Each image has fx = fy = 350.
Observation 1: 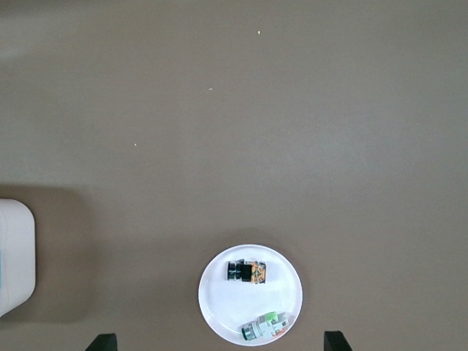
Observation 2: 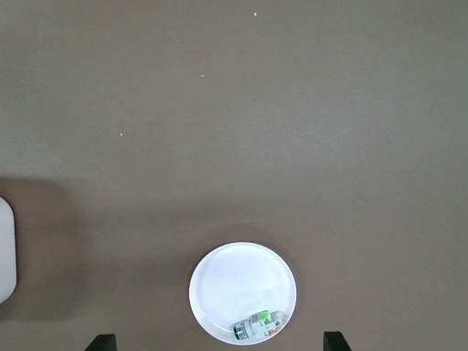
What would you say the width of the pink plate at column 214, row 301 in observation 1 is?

18.6 cm

